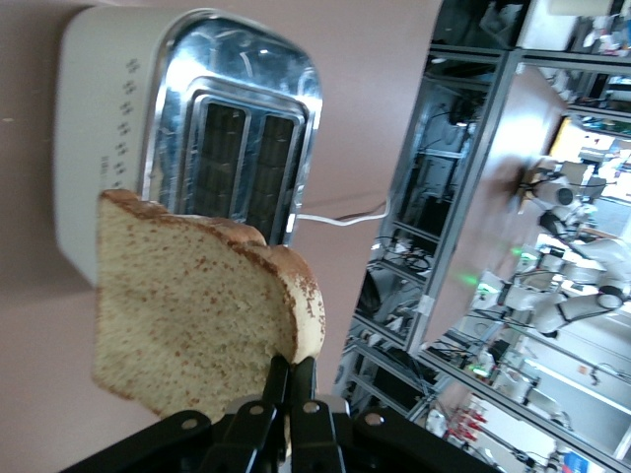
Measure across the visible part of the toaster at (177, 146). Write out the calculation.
True span ≈ 22.0 cm
Endpoints: (55, 144), (311, 149)
Apparent span = √((311 - 55)² + (149 - 144)²) = 256 px
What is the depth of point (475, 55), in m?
1.323
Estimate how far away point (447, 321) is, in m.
1.774
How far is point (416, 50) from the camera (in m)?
0.728
